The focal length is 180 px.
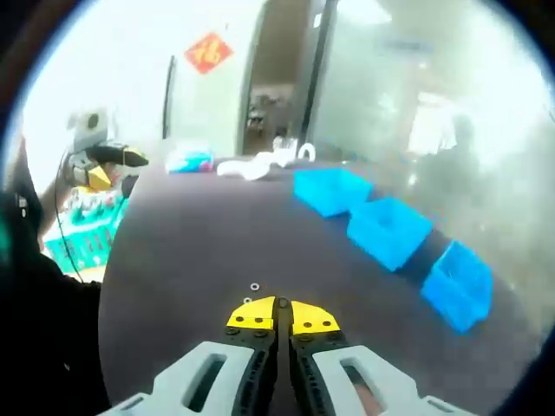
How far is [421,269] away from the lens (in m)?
0.240

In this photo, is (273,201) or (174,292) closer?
(174,292)

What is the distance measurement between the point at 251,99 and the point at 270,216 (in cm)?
151.1

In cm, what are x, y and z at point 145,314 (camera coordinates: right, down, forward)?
(-14.2, 10.1, 12.0)

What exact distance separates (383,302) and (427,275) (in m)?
0.124

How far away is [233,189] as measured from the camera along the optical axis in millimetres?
389

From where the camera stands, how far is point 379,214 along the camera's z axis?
1.108 feet

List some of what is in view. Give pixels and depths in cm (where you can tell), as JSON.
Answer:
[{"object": "green basket", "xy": [82, 230]}, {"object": "bins", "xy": [388, 230]}, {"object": "small washer", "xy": [254, 286], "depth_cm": 18.8}]

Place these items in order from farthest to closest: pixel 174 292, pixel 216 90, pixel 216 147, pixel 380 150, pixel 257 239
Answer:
pixel 216 147, pixel 216 90, pixel 380 150, pixel 257 239, pixel 174 292

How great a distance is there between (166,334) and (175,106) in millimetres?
1679

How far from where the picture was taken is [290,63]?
1.021 m

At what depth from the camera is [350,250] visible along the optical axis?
0.267m

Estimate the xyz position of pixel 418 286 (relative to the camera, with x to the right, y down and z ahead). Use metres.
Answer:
(0.196, 0.110, 0.207)

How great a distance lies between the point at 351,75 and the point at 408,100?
270 mm

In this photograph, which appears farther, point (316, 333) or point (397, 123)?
point (397, 123)

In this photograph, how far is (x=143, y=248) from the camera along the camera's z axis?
19.3 centimetres

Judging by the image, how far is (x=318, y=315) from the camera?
3.29 inches

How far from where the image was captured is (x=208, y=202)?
325 millimetres
